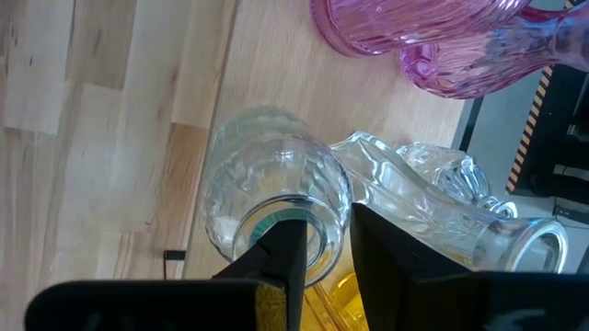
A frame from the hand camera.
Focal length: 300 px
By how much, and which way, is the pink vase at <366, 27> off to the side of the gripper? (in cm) 2.3 to the right
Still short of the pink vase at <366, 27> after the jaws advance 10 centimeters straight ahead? No
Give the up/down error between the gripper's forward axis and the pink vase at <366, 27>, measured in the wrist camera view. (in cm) 6.9 up
